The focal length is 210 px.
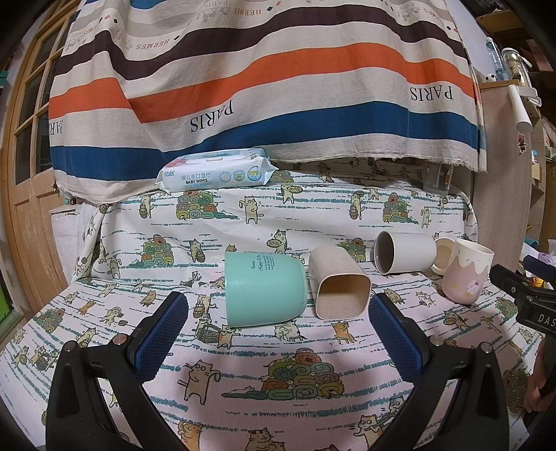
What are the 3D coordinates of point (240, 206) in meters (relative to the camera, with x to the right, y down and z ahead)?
(-0.063, -0.044, 0.367)

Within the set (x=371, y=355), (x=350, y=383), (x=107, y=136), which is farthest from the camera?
(x=107, y=136)

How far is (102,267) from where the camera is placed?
32.3 cm

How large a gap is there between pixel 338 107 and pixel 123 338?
0.45 m

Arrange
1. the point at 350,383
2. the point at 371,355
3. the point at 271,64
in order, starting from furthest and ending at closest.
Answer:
the point at 271,64, the point at 371,355, the point at 350,383

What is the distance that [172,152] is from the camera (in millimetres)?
410

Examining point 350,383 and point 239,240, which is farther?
point 239,240

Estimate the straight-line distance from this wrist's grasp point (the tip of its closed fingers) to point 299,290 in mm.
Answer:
104

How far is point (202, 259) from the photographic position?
1.285 ft

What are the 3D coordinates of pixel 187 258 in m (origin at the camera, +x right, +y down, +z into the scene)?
(-0.171, 0.052, 0.384)

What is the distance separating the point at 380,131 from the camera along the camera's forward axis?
32.6cm

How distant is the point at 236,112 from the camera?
0.38 metres

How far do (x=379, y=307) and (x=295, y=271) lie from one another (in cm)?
14.1

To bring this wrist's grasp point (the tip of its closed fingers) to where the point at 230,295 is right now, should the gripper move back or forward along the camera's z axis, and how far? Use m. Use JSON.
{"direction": "forward", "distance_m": 0.071}

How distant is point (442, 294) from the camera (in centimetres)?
27.5

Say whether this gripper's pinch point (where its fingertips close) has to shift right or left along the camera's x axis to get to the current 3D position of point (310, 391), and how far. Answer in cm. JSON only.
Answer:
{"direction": "right", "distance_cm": 3.0}

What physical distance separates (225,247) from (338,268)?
0.712 feet

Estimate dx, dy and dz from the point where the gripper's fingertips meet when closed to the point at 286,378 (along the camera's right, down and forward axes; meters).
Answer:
(0.009, 0.105, 0.038)

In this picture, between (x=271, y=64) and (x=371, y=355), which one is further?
(x=271, y=64)

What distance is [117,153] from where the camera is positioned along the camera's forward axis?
11.77 inches

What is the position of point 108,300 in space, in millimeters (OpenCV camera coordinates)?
(-278, 114, 260)

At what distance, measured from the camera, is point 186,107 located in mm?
358

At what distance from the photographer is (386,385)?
0.474ft

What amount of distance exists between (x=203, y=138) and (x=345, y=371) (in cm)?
48.3

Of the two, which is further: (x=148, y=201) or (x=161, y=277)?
(x=161, y=277)

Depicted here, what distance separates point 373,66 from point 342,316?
442 mm

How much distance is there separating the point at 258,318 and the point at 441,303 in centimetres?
28.4
